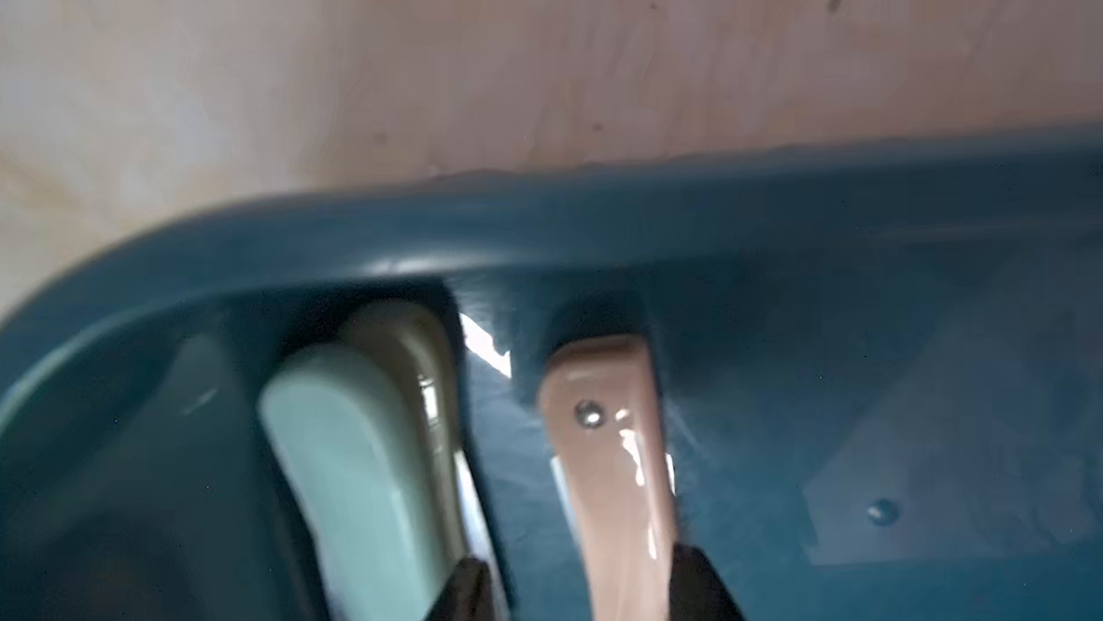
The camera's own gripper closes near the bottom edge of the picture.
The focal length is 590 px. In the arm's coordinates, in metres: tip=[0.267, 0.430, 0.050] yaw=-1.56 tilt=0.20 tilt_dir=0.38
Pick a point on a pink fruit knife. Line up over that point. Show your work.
Pink fruit knife: at (617, 517)
Spot straight below the gripper: (594, 523)
Gap right in the image ≈ 0.004 m
Gap up in the image ≈ 0.001 m
Image right, in the arm's axes = (cos(yaw), sin(yaw)) = (cos(-1.56), sin(-1.56)) = (0.011, -1.000)
Image up, in the arm's axes = (-sin(yaw), cos(yaw)) = (1.000, 0.011)
Move = gap right × image right + gap up × image up = 0.004 × (0.011, -1.000) + 0.001 × (1.000, 0.011) = (0.001, -0.004) m
Goal = tip + move = (0.267, 0.430) + (0.001, -0.004) = (0.268, 0.426) m
Length of the move = √(0.001² + (-0.004)²) = 0.004 m
Lined up before moving (within 0.02 m)? 0.004 < 0.02, so yes
